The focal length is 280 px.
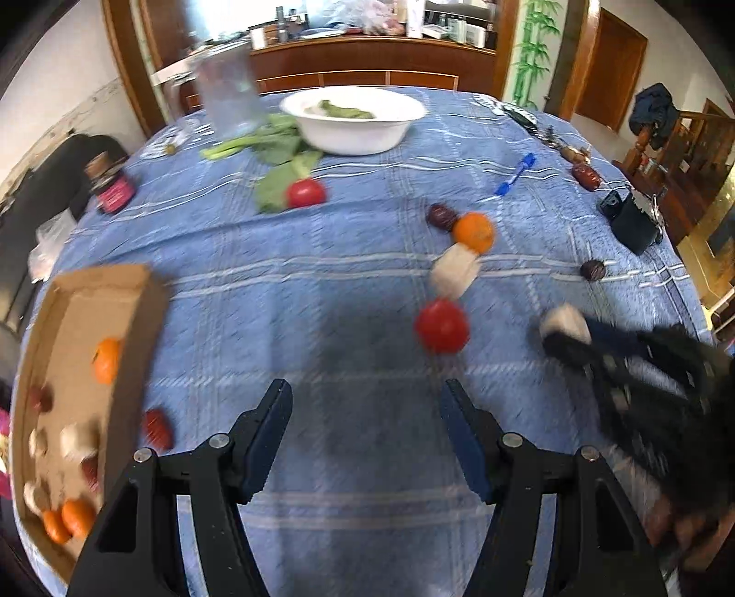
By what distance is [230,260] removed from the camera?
204 millimetres

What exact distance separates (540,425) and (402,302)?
120 mm

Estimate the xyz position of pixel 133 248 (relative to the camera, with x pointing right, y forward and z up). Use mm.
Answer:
(-225, 200, 59)

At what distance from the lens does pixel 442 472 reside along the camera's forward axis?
0.130 m

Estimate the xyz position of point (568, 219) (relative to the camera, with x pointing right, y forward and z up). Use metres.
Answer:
(0.206, 0.223, 0.092)

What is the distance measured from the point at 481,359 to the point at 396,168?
0.653ft

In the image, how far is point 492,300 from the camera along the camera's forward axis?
0.183 m

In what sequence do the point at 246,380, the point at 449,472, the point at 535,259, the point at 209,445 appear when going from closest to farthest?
the point at 209,445 < the point at 449,472 < the point at 246,380 < the point at 535,259

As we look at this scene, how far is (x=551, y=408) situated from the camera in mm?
142

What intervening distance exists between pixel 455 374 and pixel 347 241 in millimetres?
122

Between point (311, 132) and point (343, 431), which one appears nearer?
point (343, 431)

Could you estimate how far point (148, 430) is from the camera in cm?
12.6

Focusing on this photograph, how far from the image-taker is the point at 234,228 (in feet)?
0.716

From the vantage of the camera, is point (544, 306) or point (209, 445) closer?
point (209, 445)

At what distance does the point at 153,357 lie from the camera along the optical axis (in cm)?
16.2

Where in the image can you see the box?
(110, 294)

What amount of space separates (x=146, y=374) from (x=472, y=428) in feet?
0.670

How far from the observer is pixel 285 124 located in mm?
292
